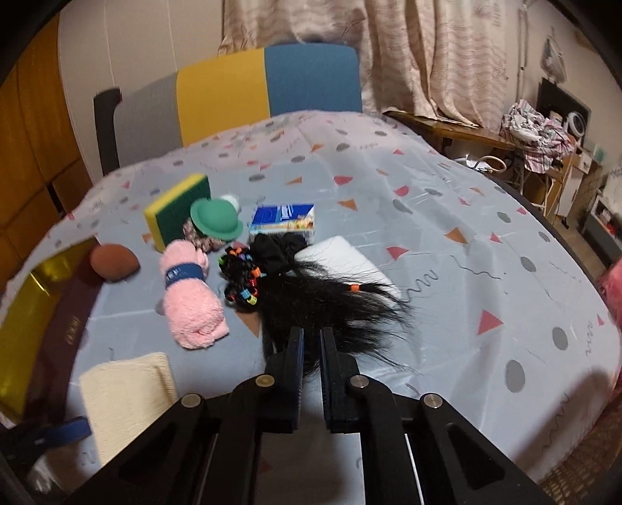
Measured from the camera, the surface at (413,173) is 38.6 cm away.
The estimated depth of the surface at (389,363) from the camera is 16.7 cm.
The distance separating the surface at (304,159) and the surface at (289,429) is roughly 47.6 cm.
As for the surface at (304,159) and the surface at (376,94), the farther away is the surface at (376,94).
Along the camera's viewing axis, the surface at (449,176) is 39.2 cm out.
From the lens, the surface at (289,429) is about 6.2 cm away.
